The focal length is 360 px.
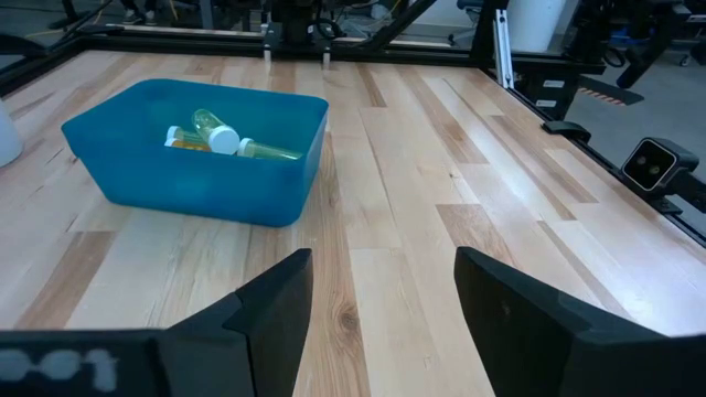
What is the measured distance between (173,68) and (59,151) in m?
0.281

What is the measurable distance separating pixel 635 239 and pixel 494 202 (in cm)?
12.7

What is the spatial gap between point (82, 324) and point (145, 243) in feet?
0.230

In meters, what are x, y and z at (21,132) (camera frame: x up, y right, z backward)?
(0.073, -0.354, -0.374)

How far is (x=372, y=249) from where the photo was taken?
0.282m

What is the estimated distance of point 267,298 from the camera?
0.072 metres

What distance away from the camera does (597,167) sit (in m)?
0.428

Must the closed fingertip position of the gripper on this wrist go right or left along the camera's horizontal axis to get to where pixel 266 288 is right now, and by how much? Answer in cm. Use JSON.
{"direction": "left", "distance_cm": 2.9}

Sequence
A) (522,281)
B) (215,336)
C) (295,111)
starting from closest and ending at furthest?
(215,336) → (522,281) → (295,111)

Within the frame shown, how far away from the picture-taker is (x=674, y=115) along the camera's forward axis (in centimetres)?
241.6

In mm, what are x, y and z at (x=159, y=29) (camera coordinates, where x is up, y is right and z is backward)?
(338, -384, -691)

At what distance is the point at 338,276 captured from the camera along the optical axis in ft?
0.845

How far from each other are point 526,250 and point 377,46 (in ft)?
1.822

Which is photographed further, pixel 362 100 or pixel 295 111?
pixel 362 100

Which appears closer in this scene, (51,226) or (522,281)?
(522,281)

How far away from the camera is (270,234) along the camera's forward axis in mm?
285

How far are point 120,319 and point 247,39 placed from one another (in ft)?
2.003

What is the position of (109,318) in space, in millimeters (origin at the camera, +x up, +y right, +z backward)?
(-70, -149, -214)

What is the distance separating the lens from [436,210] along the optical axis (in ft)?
1.085

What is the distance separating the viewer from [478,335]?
9.1 centimetres

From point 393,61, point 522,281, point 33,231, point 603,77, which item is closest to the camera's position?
point 522,281

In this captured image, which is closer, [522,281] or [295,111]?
[522,281]

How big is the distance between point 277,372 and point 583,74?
0.942 m

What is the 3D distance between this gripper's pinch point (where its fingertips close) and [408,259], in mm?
172

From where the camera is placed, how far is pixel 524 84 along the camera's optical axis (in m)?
0.776

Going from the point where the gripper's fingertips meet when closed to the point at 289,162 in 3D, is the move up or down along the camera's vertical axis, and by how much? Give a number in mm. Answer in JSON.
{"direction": "up", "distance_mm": 47}

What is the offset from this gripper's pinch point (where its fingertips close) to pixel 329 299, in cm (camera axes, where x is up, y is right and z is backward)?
(-4.6, -2.8, -13.1)
